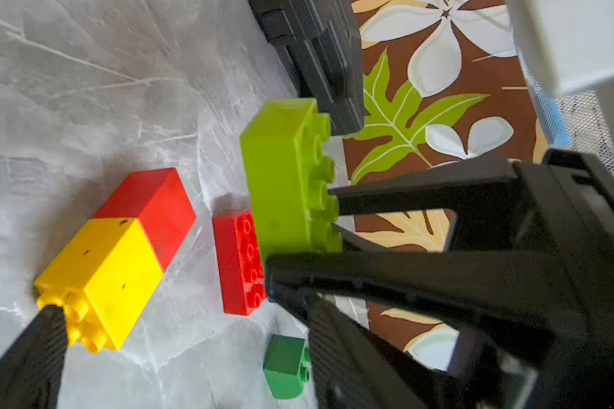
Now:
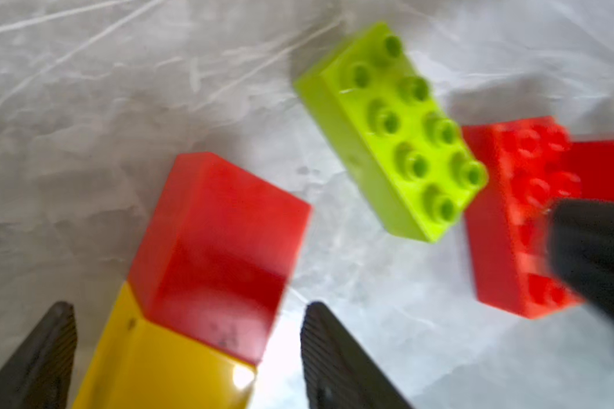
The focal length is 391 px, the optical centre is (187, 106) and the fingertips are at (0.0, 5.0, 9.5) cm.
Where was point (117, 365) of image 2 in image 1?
[115, 239]
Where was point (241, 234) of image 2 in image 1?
[173, 202]
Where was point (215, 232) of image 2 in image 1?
[165, 199]
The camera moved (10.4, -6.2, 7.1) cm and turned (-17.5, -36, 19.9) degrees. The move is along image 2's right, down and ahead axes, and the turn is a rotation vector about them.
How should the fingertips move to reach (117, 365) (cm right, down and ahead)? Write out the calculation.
Same point in image 1: (115, 239)
Lens distortion: small
With the camera's turn undone = (115, 239) rotated by (17.5, 36, -19.9) degrees = (401, 92)
Shift in x = 401 - 117 = 284 px
Pixels from centre = 401 - 187 = 214 px
Depth = (focal length × move right - pixels from centre × move ahead) / shift = (391 × 10.4 - 214 × 7.1) / 284 = (4066.4 - 1519.4) / 284 = 2547 / 284 = 9.0 cm
Right of the camera ≈ -1.6 cm
Down from the camera ≈ 5.6 cm
Offset = (right, down, depth) - fingertips = (-1.6, 5.6, 9.0) - (0.0, 5.0, 9.5) = (-1.6, 0.6, -0.5) cm
Between the fingers? yes
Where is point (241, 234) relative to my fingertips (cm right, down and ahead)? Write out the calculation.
Same point in image 1: (173, 202)
Lens distortion: small
With the camera's turn undone = (173, 202) rotated by (17.5, 36, -19.9) degrees = (463, 35)
Shift in x = 463 - 241 = 222 px
Pixels from centre = 463 - 187 = 276 px
Depth = (focal length × move right - pixels from centre × move ahead) / shift = (391 × 10.4 - 276 × 7.1) / 222 = (4066.4 - 1959.6) / 222 = 2106.8 / 222 = 9.5 cm
Right of the camera ≈ 1.3 cm
Down from the camera ≈ 2.9 cm
Offset = (right, down, depth) - fingertips = (1.3, 2.9, 9.5) - (0.0, 5.0, 9.5) = (1.3, -2.1, 0.0) cm
Between the fingers? no
